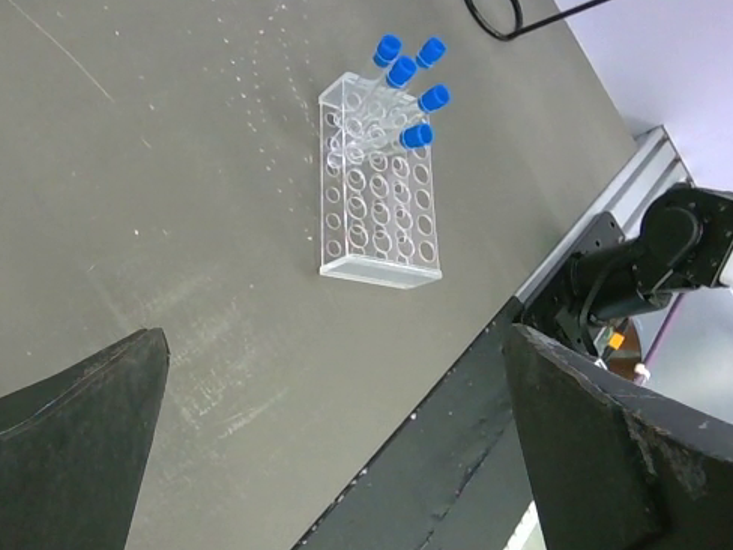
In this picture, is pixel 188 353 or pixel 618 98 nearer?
pixel 188 353

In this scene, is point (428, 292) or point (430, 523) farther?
point (428, 292)

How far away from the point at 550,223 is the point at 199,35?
0.344 metres

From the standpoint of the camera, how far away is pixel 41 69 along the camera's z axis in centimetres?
30.0

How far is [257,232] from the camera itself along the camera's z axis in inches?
14.07

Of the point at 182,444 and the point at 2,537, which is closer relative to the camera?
the point at 2,537

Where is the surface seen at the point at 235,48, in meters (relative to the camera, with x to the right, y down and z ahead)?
(-0.087, -0.150, 0.380)

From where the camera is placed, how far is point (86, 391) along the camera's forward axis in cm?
10.1

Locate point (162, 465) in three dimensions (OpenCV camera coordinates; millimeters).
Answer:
(-103, 96, 292)

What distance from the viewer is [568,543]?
111 millimetres

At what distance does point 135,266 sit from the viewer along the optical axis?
12.09 inches

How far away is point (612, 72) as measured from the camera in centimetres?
72.9

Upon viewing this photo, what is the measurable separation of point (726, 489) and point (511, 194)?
18.56 inches

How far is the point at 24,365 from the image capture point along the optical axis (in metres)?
0.264

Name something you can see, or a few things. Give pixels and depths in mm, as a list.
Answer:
- tubes (409, 69): 337 mm
- rack (382, 214): 381 mm

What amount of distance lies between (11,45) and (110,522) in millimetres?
284

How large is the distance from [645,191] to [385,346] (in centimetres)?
42.6

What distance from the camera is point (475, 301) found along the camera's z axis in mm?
459
